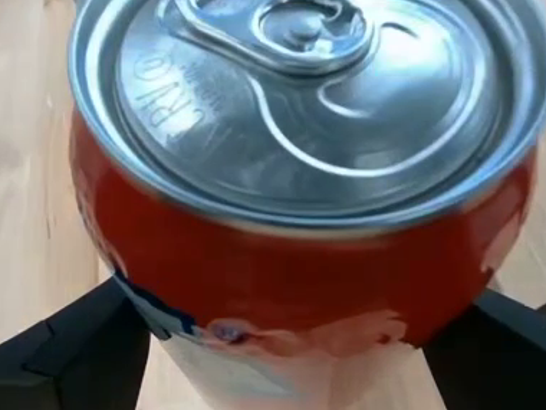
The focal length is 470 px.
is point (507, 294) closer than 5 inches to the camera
Nope
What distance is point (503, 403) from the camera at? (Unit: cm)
7.5 centimetres
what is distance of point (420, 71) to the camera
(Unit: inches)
2.2 inches
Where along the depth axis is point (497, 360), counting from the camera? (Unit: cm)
7.6 centimetres
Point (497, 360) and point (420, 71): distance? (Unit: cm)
4.9 centimetres
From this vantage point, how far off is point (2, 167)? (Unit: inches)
11.7 inches
